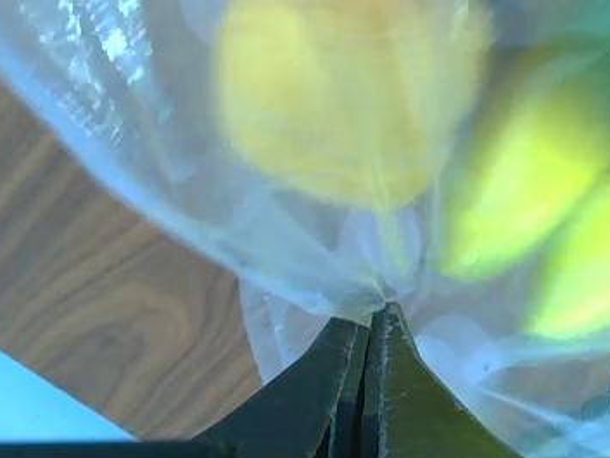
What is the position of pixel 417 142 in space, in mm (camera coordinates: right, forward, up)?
(36, 210, 27)

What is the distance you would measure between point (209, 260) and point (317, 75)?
10.6 centimetres

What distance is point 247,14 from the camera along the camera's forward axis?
0.211 metres

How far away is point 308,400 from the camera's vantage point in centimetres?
9.1

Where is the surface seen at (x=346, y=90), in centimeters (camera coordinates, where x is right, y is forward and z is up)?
(1.3, 20.7, 4.3)

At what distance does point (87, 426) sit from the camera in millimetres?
366

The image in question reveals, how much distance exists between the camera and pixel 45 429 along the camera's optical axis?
1.217 feet

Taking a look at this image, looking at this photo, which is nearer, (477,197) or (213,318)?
(477,197)

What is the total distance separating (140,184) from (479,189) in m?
0.131

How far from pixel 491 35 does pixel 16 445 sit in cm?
19.7

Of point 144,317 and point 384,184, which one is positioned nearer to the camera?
point 384,184

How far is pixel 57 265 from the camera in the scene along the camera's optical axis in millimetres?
304

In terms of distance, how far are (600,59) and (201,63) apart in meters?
0.134

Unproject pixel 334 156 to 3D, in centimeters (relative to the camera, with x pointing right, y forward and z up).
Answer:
(1.0, 21.4, 2.3)

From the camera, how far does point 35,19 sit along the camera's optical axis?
242 mm

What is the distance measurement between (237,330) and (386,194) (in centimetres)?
12.0

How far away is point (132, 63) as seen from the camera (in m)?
0.243

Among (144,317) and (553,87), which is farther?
(144,317)

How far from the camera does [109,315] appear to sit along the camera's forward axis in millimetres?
316

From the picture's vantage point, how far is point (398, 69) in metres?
0.204

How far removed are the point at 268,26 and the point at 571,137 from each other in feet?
0.340
